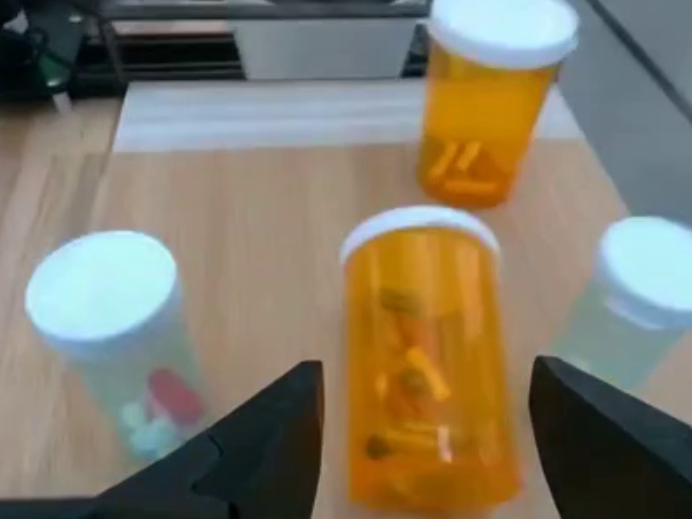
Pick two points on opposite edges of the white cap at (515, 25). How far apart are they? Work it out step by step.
Physical size ≈ 4.4 cm
Opposite edges: (432, 8), (576, 38)
Size in pixels = √((576 - 432)² + (38 - 8)²) = 147 px
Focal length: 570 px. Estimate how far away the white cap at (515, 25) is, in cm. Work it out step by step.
Depth = focal length × physical size / size in pixels = 570 × 4.4 / 147 = 17.1 cm
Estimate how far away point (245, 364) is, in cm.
16.5
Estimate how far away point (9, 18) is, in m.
0.432
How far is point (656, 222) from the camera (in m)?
0.121
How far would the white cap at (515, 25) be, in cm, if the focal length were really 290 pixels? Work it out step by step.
Depth = focal length × physical size / size in pixels = 290 × 4.4 / 147 = 8.7 cm
